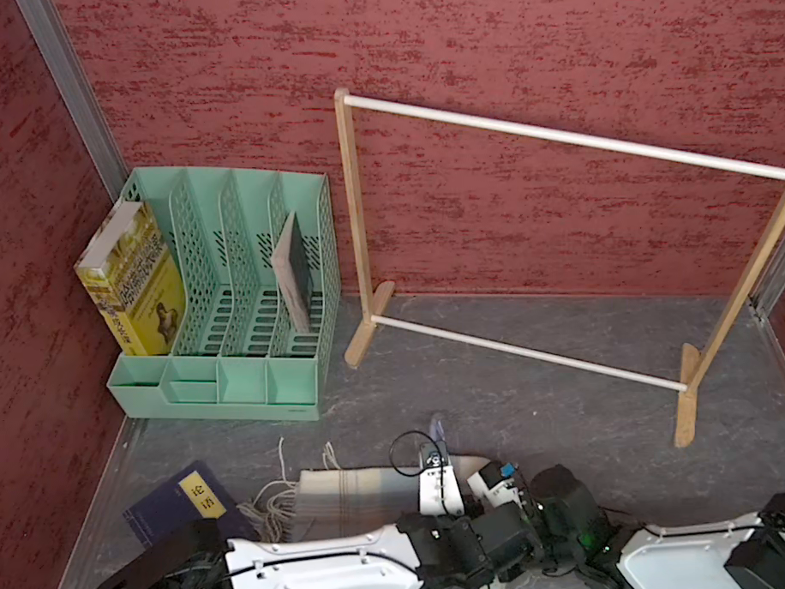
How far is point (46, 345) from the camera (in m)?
0.88
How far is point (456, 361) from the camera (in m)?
1.14
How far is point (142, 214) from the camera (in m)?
0.98
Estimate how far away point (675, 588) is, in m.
0.62
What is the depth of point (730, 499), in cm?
96.6
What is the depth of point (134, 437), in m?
1.05
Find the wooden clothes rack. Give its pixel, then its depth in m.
(375, 296), 1.225 m
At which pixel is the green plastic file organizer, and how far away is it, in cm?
(241, 361), 101.3 cm
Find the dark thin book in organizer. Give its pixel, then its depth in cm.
(290, 262), 103.2 cm
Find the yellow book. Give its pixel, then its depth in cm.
(128, 270), 95.7 cm
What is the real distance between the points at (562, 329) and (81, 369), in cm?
83.1
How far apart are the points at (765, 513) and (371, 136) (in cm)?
78.2
